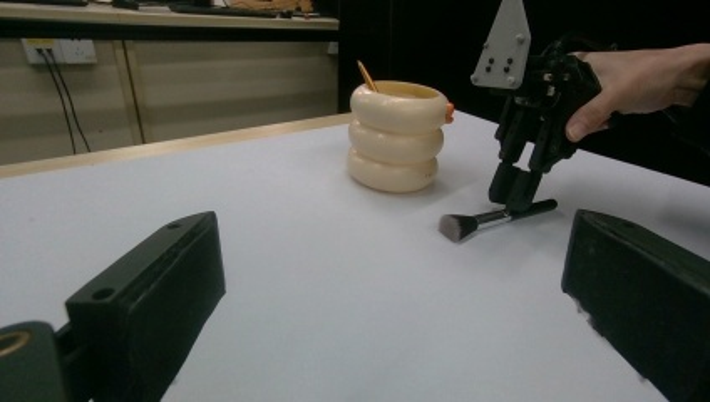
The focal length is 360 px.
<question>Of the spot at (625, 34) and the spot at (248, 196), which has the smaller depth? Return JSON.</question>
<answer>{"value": "spot at (248, 196)"}</answer>
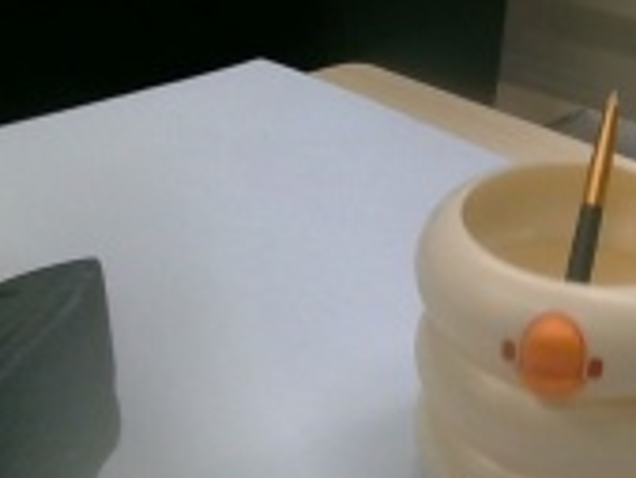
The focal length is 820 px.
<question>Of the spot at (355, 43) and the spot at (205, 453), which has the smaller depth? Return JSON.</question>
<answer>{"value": "spot at (205, 453)"}</answer>
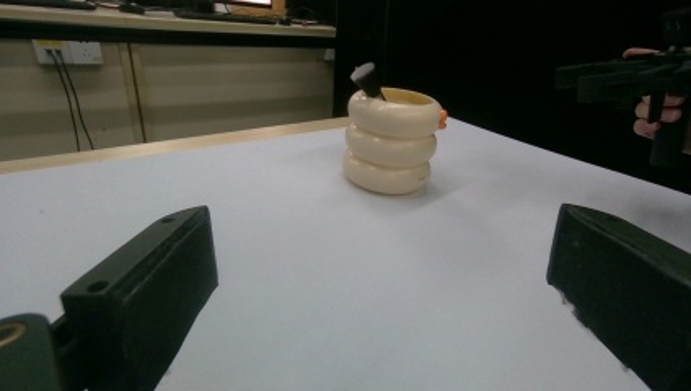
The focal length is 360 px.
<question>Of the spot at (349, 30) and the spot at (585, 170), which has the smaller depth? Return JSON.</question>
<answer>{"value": "spot at (585, 170)"}</answer>
